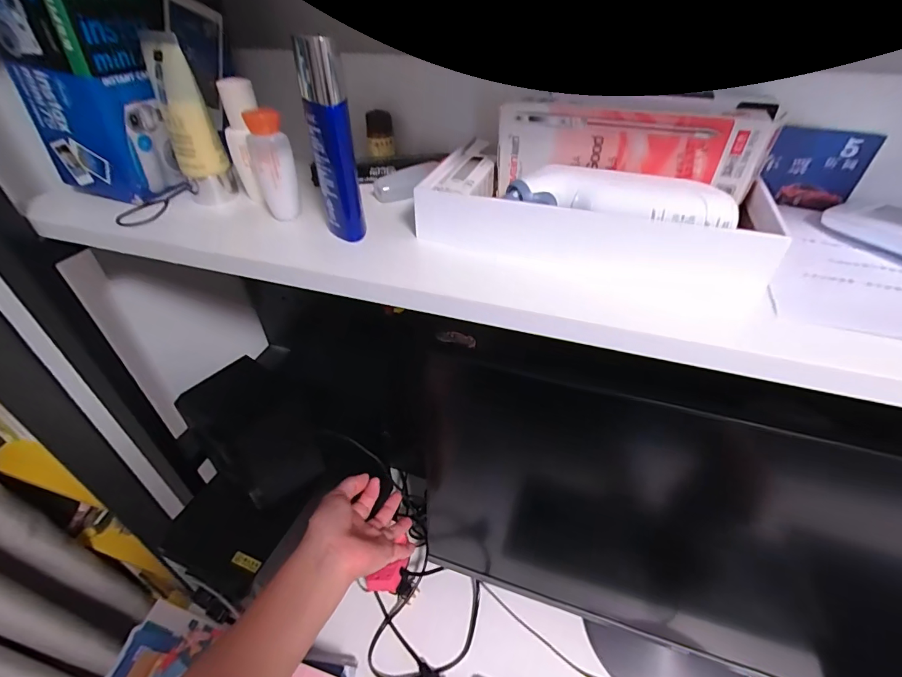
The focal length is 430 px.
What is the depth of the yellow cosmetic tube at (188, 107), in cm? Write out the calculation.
Edge pixels: (146, 30), (220, 205)
Real size ~ 13.2 cm
Size in the image = sqrt((220 - 146)**2 + (205 - 30)**2) = 190 px
Depth = focal length * real size / size in the image = 430 * 13.2 / 190 = 29.9 cm
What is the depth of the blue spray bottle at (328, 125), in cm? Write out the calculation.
Edge pixels: (311, 35), (351, 241)
Real size ~ 12.1 cm
Size in the image = sqrt((351 - 311)**2 + (241 - 35)**2) = 210 px
Depth = focal length * real size / size in the image = 430 * 12.1 / 210 = 24.8 cm
